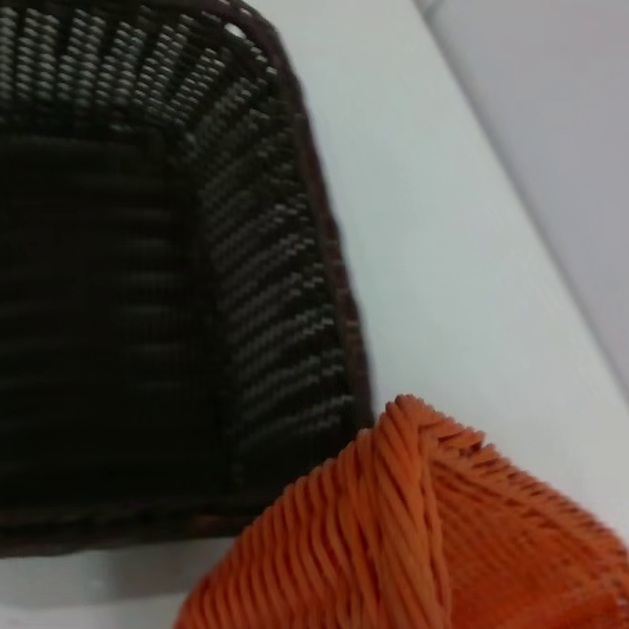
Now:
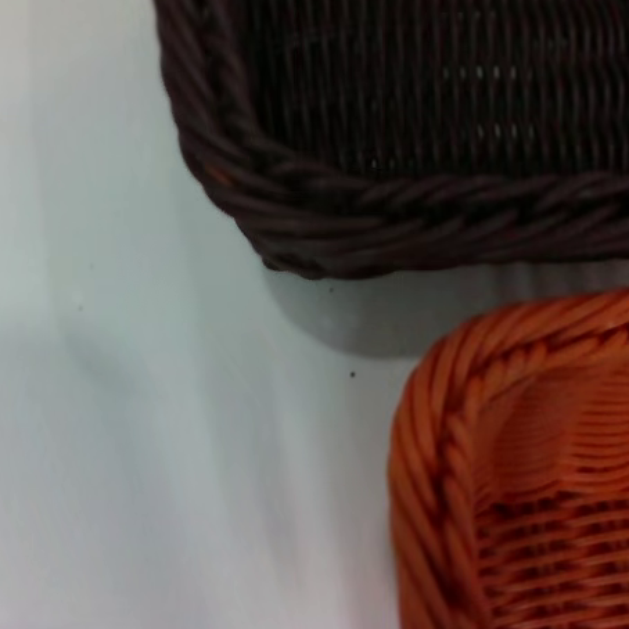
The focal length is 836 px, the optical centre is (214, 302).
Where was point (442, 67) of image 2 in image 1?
[94, 403]
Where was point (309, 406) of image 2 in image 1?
out of view
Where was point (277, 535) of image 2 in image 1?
out of view
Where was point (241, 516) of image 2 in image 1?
out of view
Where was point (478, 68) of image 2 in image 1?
[118, 404]
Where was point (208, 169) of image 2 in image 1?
out of view
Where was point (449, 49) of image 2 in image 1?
[100, 391]
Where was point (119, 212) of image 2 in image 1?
out of view
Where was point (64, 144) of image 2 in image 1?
out of view
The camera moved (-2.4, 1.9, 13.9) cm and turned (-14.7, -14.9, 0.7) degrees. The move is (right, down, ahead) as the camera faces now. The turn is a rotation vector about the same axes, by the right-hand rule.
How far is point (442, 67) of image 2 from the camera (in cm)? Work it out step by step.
Same point in image 1: (94, 403)
Lens distortion: small
Corrected for the turn = (94, 403) rotated by (14.7, 14.9, -0.7) degrees = (314, 186)
Parallax in x = 314 - 442 = -128 px
Pixels from centre = 314 - 214 = 100 px
Depth = (focal length * move right - pixels from centre * move ahead) / parallax = (836 * (-2.4) - 100 * 13.9) / (-128) = (-2006.4 - 1390) / (-128) = -3396.4 / (-128) = 26.5 cm
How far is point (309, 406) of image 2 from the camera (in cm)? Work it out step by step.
Same point in image 1: out of view, so can't triangulate
Depth by eye ≈ 24.8 cm
